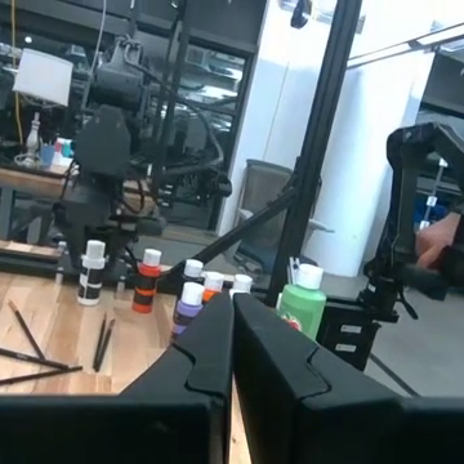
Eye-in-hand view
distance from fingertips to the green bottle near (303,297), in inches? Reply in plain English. The green bottle near (303,297) sits 14.9 inches from the gripper's fingertips.
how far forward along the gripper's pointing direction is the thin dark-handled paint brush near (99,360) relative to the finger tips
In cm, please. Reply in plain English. Measured along the approach axis, the fingertips are short of the thin dark-handled paint brush near (99,360) by 32.7 centimeters.
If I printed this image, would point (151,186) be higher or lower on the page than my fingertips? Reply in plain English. Point (151,186) is higher in the image.
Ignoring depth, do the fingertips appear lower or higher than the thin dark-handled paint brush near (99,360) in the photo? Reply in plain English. The fingertips are higher in the photo.
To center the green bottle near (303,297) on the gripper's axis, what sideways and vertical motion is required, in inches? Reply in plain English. The sideways and vertical offset from the gripper's axis to the green bottle near (303,297) is 4.1 inches to the right and 6.7 inches down.
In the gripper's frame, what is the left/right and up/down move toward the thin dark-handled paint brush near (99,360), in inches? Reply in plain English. To line the gripper up with the thin dark-handled paint brush near (99,360) in its own frame, it should move 5.3 inches to the left and 10.2 inches down.
